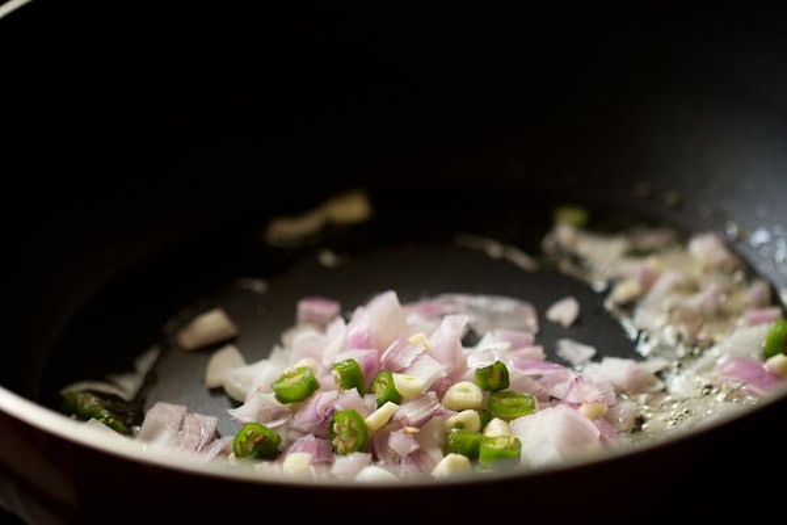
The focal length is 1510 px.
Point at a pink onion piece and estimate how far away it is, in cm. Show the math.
Position in the image: (749, 374)
Edges: (718, 364), (782, 385)
Apparent size = sqrt((782 - 718)**2 + (385 - 364)**2) = 67 px
Real size ~ 1.4 cm
Distance = focal length * real size / apparent size = 1510 * 1.4 / 67 = 31.6 cm
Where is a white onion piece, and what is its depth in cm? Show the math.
Position in the image: (554, 435)
Edges: (514, 435), (598, 431)
Apparent size = sqrt((598 - 514)**2 + (435 - 431)**2) = 84 px
Real size ~ 1.6 cm
Distance = focal length * real size / apparent size = 1510 * 1.6 / 84 = 28.8 cm
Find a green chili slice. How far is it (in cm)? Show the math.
Position in the image: (92, 410)
Edges: (63, 395), (127, 428)
Apparent size = sqrt((127 - 63)**2 + (428 - 395)**2) = 72 px
Real size ~ 1.5 cm
Distance = focal length * real size / apparent size = 1510 * 1.5 / 72 = 31.5 cm
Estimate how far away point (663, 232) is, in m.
0.365
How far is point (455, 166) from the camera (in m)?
0.386
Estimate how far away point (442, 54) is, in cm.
38.3
